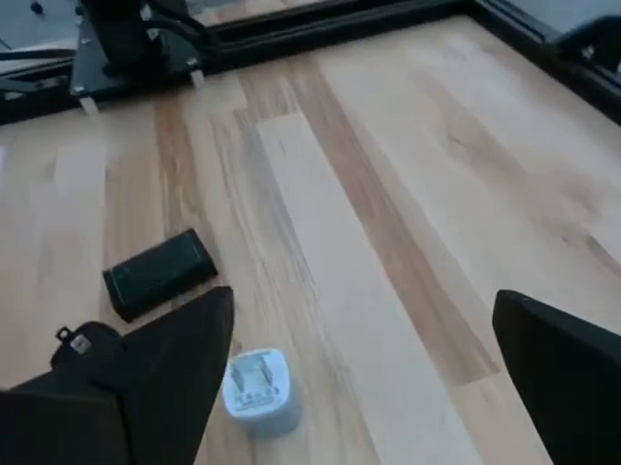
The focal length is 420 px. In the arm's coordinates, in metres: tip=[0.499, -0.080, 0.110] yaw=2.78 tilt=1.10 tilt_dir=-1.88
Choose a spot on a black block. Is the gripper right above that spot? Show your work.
Black block: at (158, 274)
Going straight down, the gripper lands at: (376, 445)
Offset right in the image ≈ -0.124 m
Offset up in the image ≈ 0.094 m
Image right, in the arm's axes = (cos(yaw), sin(yaw)) = (cos(2.78), sin(2.78)) = (-0.935, 0.354)
Image up, in the arm's axes = (-sin(yaw), cos(yaw)) = (-0.354, -0.935)
Move = offset right × image right + offset up × image up = -0.124 × (-0.935, 0.354) + 0.094 × (-0.354, -0.935) = (0.083, -0.132) m
Target = tip + move = (0.499, -0.080) + (0.083, -0.132) = (0.582, -0.212) m
Length of the move = √(0.083² + (-0.132)²) = 0.156 m
Lined up (within 0.02 m)? 0.156 ≥ 0.02, so no
